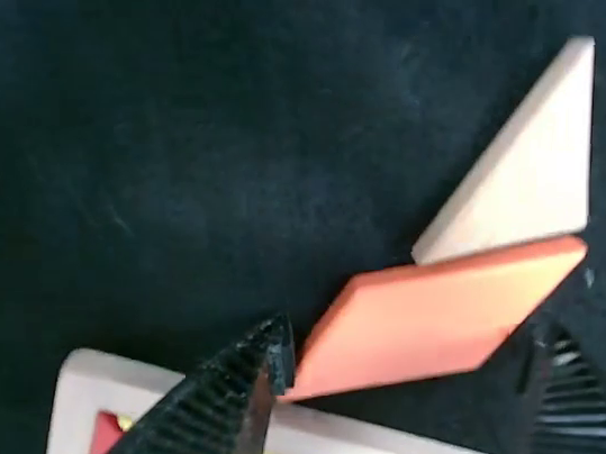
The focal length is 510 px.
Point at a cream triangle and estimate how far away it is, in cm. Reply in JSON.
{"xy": [526, 185], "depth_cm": 10.5}
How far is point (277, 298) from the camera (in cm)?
11.7
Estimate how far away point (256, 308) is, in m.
0.118
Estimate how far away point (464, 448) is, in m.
0.143
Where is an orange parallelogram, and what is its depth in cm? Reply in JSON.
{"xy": [442, 315], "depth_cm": 11.6}
